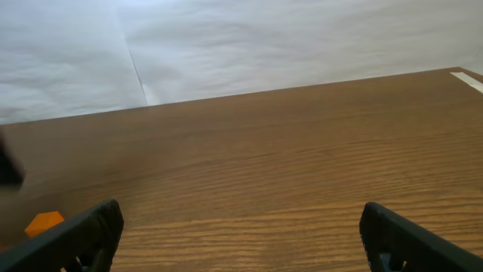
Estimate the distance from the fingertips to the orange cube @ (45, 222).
326 mm away.
